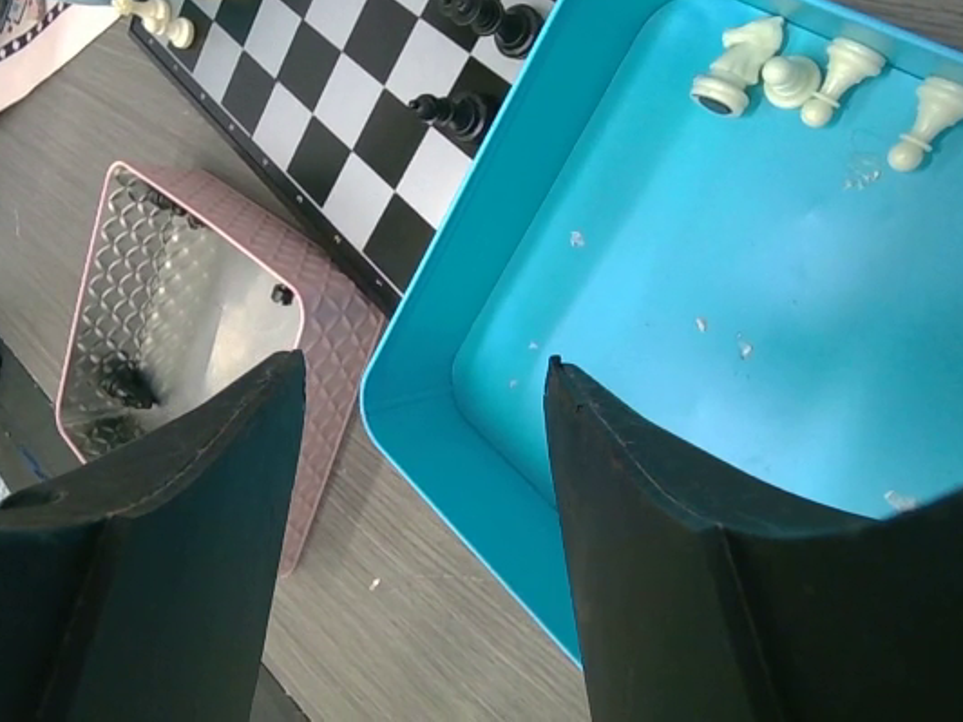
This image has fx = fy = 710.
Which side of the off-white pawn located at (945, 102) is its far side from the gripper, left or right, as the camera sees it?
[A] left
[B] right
B
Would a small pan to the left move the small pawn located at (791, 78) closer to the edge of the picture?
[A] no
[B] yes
B
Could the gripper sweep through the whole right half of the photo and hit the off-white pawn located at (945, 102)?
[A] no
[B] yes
B
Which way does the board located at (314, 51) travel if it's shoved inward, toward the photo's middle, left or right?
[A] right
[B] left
A
